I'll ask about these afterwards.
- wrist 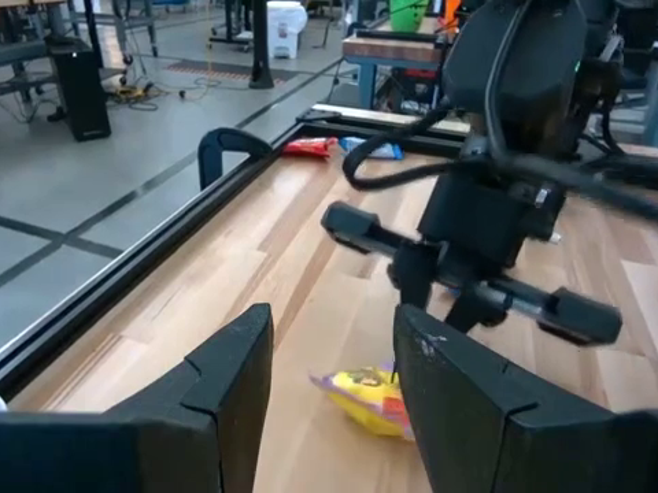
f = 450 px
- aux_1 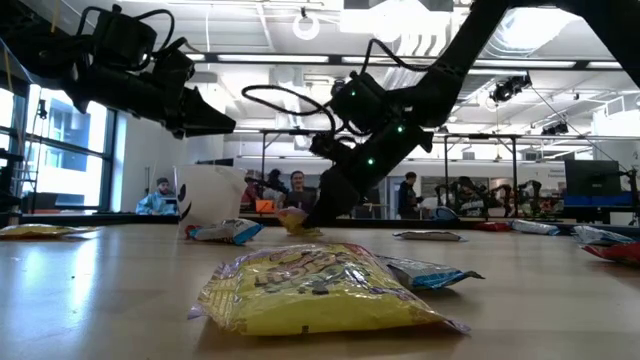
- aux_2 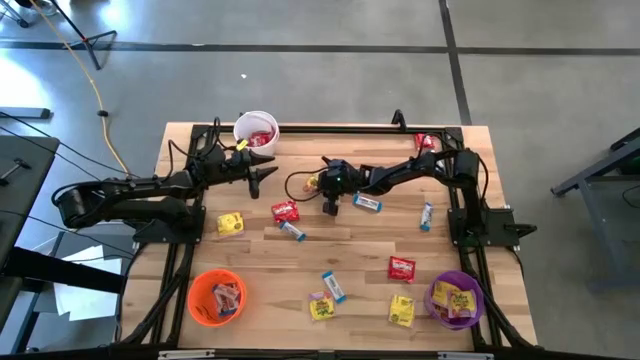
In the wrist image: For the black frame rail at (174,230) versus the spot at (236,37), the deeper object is the spot at (236,37).
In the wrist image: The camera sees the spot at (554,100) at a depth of 21.4 centimeters.
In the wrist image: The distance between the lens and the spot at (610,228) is 51.2 centimeters.
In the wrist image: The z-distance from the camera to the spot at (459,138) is 69.6 centimeters.
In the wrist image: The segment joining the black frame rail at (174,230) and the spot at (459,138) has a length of 46.7 centimeters.
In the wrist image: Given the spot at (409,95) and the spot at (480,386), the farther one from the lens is the spot at (409,95).
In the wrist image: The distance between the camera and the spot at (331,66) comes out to 514.5 centimeters.
